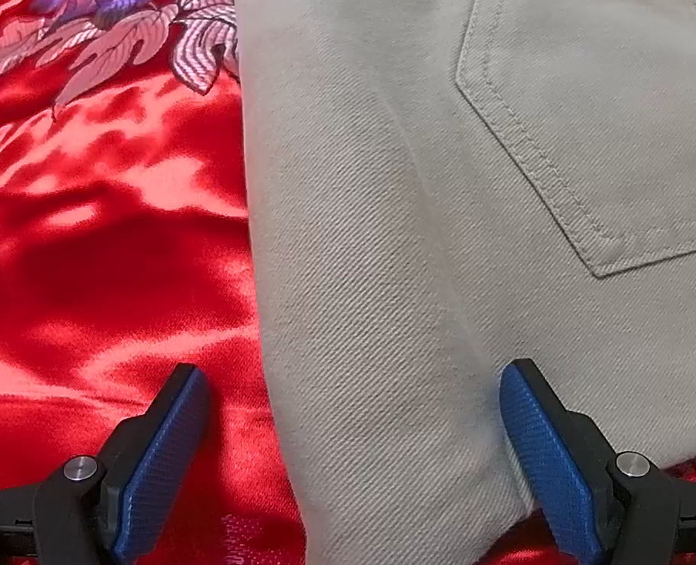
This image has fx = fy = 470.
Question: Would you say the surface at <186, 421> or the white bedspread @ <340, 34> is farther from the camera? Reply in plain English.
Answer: I can't answer that: there isn't a white bedspread in the photo.

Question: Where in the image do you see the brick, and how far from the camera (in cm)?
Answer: I can't spot any brick.

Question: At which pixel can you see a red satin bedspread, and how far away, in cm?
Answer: <31, 229>, 15.3 cm

